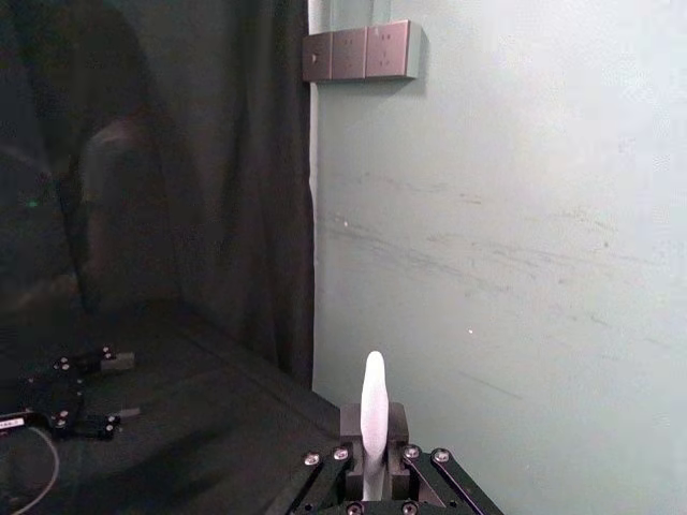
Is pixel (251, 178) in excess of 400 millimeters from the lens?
yes
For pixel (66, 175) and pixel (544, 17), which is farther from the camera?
pixel (66, 175)
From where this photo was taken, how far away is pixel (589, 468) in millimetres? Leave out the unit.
685
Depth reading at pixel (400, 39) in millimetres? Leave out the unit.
722
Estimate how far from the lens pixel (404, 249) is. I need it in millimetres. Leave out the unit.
851
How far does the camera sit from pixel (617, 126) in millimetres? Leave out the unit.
568
